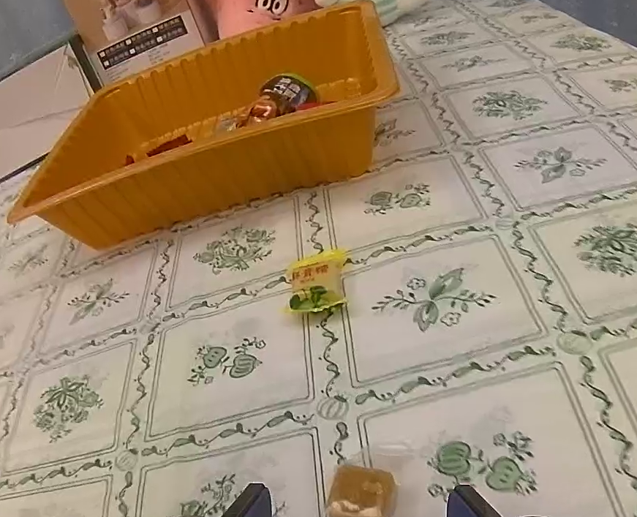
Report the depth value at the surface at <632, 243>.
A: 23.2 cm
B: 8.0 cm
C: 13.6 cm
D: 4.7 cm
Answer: A
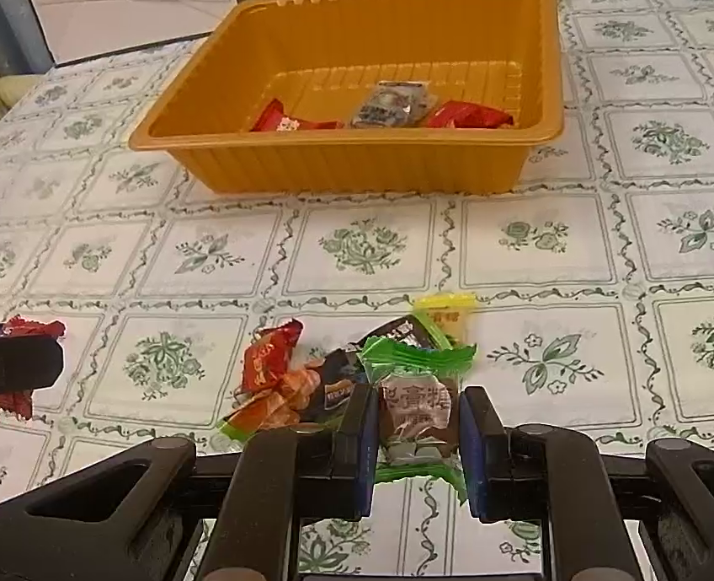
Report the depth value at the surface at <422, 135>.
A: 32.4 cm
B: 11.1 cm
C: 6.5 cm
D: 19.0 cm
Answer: A
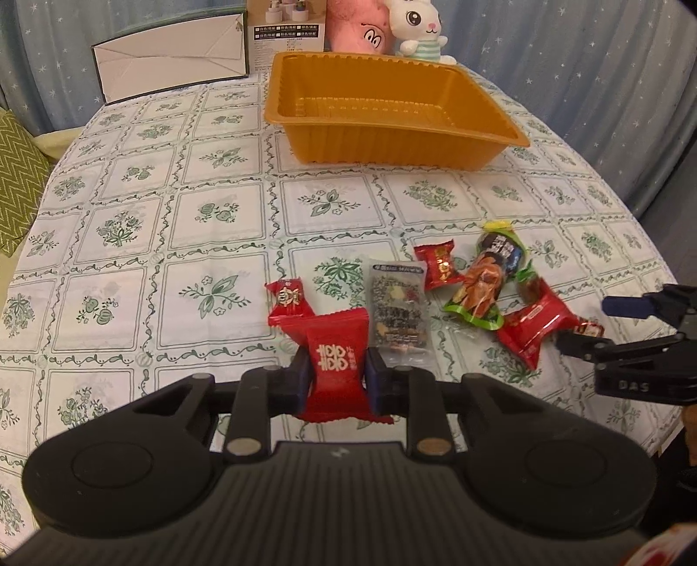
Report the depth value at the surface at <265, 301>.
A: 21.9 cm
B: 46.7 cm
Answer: A
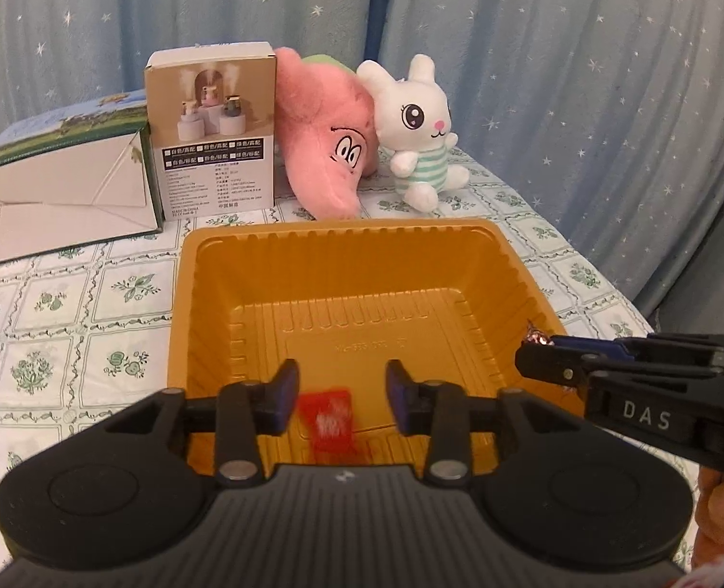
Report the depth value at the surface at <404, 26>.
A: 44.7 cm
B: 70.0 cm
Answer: A
